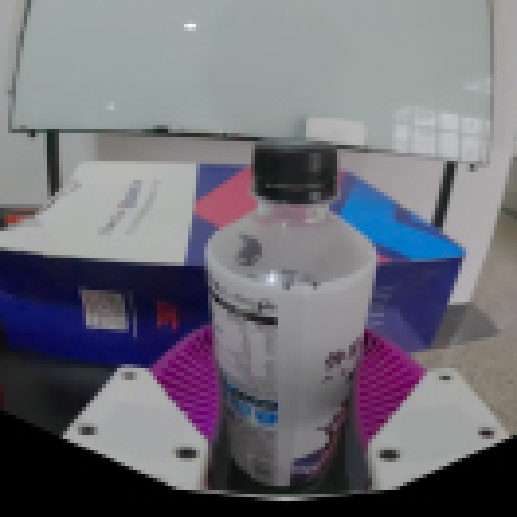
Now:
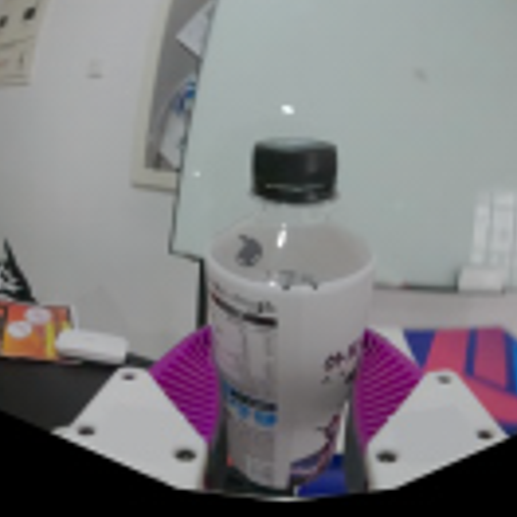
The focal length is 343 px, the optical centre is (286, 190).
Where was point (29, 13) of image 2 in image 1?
out of view
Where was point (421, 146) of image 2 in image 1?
out of view
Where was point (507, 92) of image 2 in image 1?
out of view
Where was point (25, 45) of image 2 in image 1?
out of view
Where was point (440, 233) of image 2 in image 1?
[278, 77]
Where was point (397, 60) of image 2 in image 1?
out of view
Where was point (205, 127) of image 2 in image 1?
[42, 3]
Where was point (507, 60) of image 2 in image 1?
out of view
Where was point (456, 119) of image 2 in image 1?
out of view
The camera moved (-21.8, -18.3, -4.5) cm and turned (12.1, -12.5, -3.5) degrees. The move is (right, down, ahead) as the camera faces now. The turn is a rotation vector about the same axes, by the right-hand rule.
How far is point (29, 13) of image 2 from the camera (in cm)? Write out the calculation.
Same point in image 1: out of view, so can't triangulate
Depth ≈ 119.2 cm
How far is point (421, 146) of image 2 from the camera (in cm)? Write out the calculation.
Same point in image 1: out of view, so can't triangulate
Depth ≈ 75.9 cm
